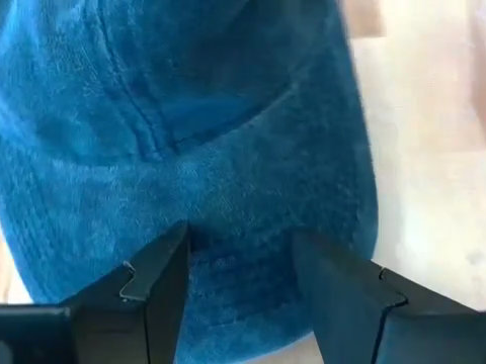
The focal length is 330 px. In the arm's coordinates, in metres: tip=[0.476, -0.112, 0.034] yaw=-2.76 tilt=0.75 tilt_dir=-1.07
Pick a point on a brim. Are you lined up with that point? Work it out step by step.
Brim: pixel (238, 302)
Going straight down, the gripper lands at: (249, 242)
Error right in the image: about -0.005 m
Error up in the image: about -0.018 m
Image right, in the arm's axes = (cos(yaw), sin(yaw)) = (cos(-2.76), sin(-2.76)) = (-0.928, -0.372)
Image up, in the arm's axes = (-sin(yaw), cos(yaw)) = (0.372, -0.928)
Move = error right * image right + error up * image up = -0.005 * (-0.928, -0.372) + (-0.018) * (0.372, -0.928) = (-0.002, 0.019) m
Goal = tip + move = (0.476, -0.112) + (-0.002, 0.019) = (0.474, -0.093) m
Length of the move = sqrt((-0.002)^2 + 0.019^2) = 0.019 m
Lined up (within 0.02 m)? 0.019 < 0.02, so yes
